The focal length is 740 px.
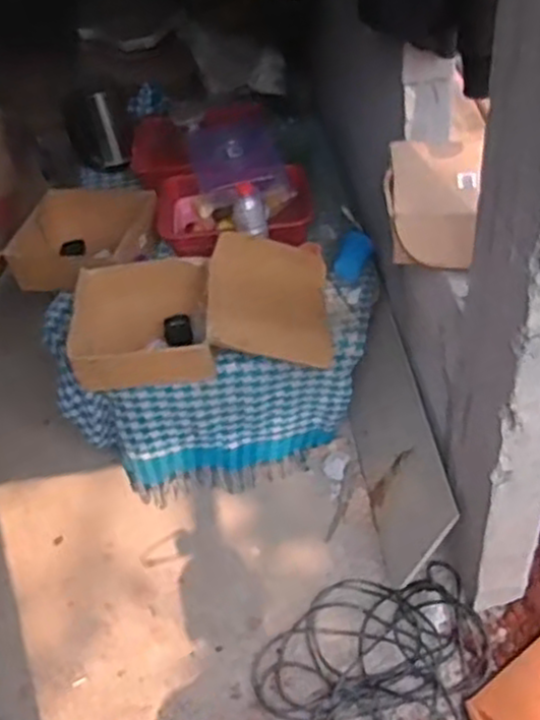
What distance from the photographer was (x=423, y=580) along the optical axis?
1.507 metres

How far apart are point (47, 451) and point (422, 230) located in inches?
49.28

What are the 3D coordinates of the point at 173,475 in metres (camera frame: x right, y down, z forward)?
(-0.205, 0.262, 1.704)

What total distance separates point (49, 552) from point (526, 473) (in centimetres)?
112.4

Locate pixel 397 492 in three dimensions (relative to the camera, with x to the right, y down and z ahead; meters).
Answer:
(0.284, 0.293, 1.592)

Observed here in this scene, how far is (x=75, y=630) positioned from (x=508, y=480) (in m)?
0.979

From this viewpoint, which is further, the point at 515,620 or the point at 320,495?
the point at 320,495

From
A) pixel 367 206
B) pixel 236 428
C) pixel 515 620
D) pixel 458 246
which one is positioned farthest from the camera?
pixel 367 206

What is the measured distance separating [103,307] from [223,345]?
0.876 ft

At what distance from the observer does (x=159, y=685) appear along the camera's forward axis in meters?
1.498

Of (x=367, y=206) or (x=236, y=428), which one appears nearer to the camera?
(x=236, y=428)

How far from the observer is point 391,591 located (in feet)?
4.999

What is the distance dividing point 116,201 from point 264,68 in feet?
2.996

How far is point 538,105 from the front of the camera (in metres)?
0.764

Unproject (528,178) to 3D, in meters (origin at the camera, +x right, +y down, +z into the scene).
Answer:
(0.297, -0.206, 0.820)

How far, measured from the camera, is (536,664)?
51.59 inches

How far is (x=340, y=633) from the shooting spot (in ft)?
4.908

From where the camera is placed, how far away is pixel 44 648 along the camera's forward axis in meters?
1.576

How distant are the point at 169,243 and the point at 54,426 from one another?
63.7 centimetres

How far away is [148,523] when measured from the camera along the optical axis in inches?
69.45

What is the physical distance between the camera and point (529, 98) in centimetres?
78.1

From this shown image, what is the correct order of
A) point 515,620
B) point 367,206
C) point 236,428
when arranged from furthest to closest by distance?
point 367,206 → point 236,428 → point 515,620
